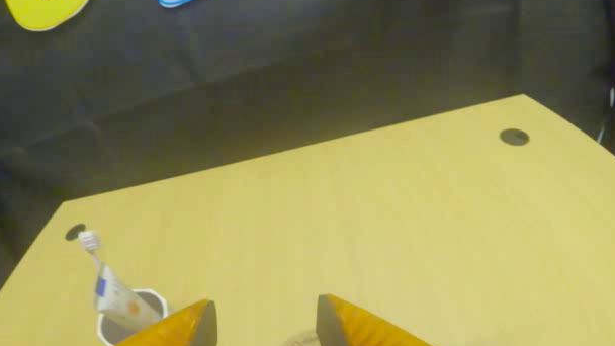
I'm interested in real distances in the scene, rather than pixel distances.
Pixel x=475, y=92 is how far from pixel x=479, y=141? No need to be exact.

about 16cm

Tell me how far into the scene pixel x=479, y=141 sits, measured from the camera. No need to be exact.

about 51cm

Depth reading at pixel x=297, y=76? No need to be exact.

about 58cm

How far is pixel x=523, y=239 to pixel x=297, y=76? No need to be exact.

about 48cm

Range to pixel x=151, y=158? No need to be exact.

about 69cm

What depth does the camera see pixel x=434, y=285 at? No need to be exact.

about 32cm

Pixel x=523, y=239 and pixel x=475, y=92: which one is nearer to the camera?

pixel x=523, y=239

